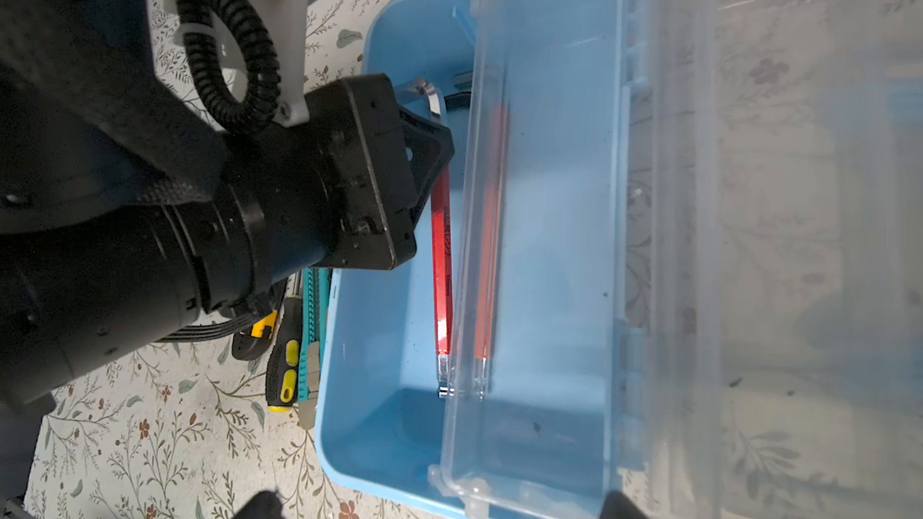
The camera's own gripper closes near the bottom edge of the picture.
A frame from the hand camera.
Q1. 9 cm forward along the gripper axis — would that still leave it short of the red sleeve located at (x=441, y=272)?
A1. Yes

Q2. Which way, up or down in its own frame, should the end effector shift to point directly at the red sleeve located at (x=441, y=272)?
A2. Down

